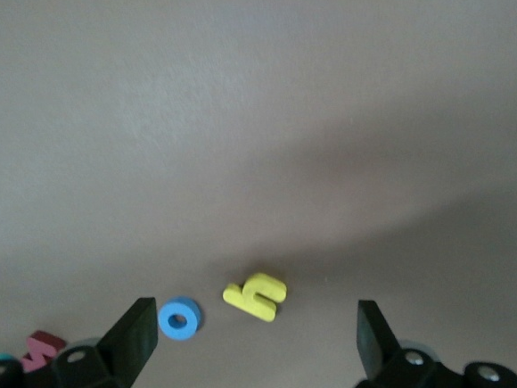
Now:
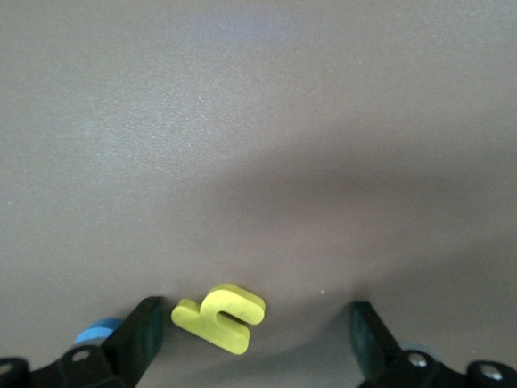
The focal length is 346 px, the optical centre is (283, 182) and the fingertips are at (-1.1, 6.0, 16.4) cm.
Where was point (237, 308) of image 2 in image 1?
[267, 290]
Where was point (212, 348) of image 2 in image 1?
[251, 318]
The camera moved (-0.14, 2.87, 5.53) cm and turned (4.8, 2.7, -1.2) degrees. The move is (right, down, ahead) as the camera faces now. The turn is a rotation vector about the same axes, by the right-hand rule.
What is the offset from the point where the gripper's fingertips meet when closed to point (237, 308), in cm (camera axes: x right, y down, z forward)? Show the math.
Same point in image 1: (267, 290)
Lens distortion: small
Corrected for the turn = (267, 290) rotated by (-4.8, -2.7, 1.2) degrees = (247, 323)
Shift in y = 323 − 308 = 15 px
Pixels from centre = 323 − 182 = 141 px
Depth = (focal length × move down − pixels from centre × move ahead) ÷ shift = (346 × 2.87 − 141 × 5.53) ÷ 15 = (993.02 − 779.73) ÷ 15 = 213.29 ÷ 15 = 14.2 cm
Right of the camera = (x − centre x) × depth ÷ focal length = (237 − 283) × 14.2 ÷ 346 = -1.9 cm
Down from the camera = (y − centre y) × depth ÷ focal length = (308 − 182) × 14.2 ÷ 346 = 5.2 cm
From the fingertips = (right, down, depth) − fingertips = (-1.9, 5.2, 14.2) − (-1.1, 6.0, 16.4) = (-0.8, -0.8, -2.2) cm
Between the fingers? maybe
